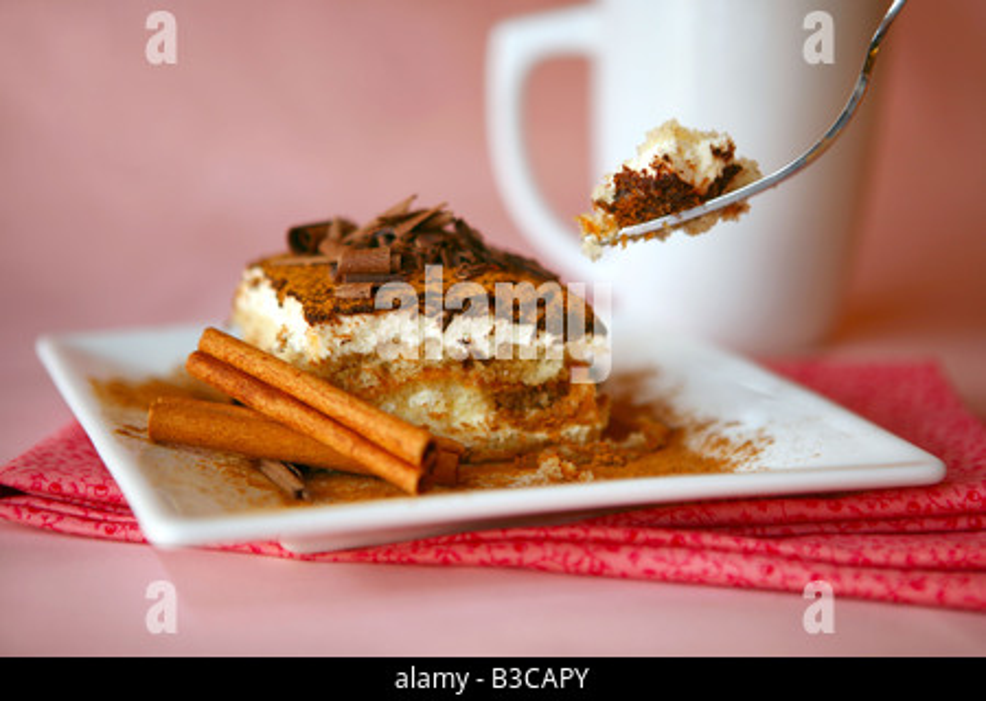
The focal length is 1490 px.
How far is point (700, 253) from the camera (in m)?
0.504
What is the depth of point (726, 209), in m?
0.361
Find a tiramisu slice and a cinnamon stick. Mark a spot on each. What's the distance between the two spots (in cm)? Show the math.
Tiramisu slice: at (432, 329), depth ~ 37.8 cm
Cinnamon stick: at (266, 437), depth ~ 36.2 cm
Offset in the image plane ~ 4.8 cm
Depth offset = 37.8 - 36.2 = 1.6 cm
Distance = sqrt(offset in the image plane**2 + depth offset**2) = sqrt(4.8**2 + 1.6**2) = 5.1 cm
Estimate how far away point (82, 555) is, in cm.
34.4
